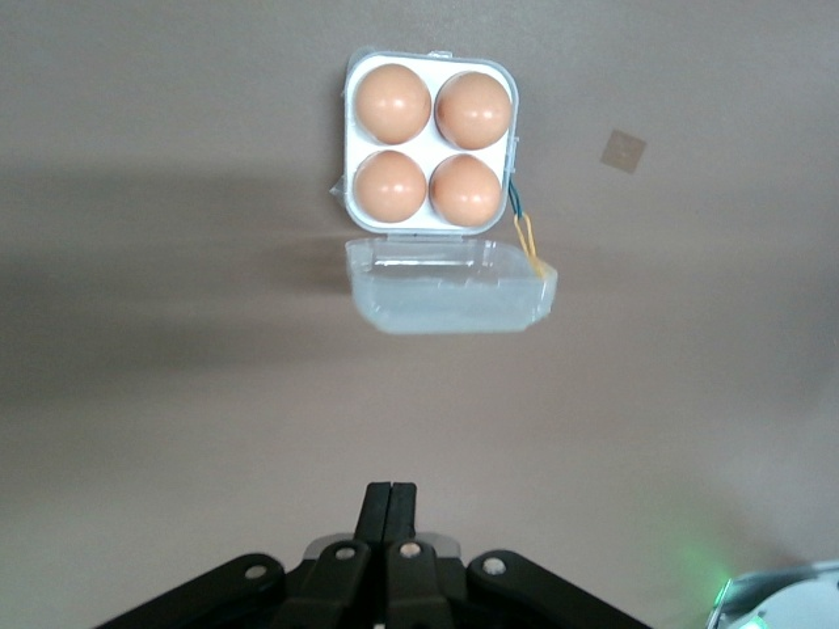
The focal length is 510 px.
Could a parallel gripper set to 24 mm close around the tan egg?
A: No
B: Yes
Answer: A
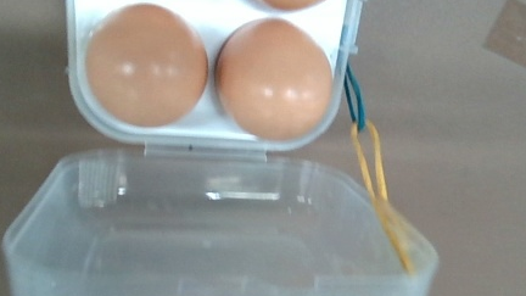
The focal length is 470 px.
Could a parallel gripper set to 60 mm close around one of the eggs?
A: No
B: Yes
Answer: B
